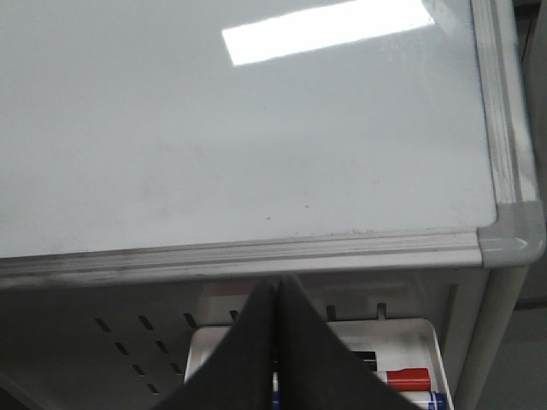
**Tell me how far the end effector's fingertips are from the marker at pixel <407, 379>. Round it. Tell me briefly.**
Around 0.25 m to the marker at pixel <407, 379>.

